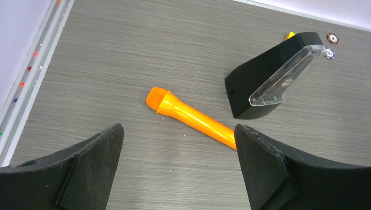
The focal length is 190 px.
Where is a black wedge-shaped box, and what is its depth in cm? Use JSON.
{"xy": [273, 81], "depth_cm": 31.5}
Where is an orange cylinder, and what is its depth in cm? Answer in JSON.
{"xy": [192, 117], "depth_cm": 36.3}
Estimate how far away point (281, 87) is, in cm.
33.1
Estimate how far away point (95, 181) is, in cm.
9.7
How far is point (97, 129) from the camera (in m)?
0.356
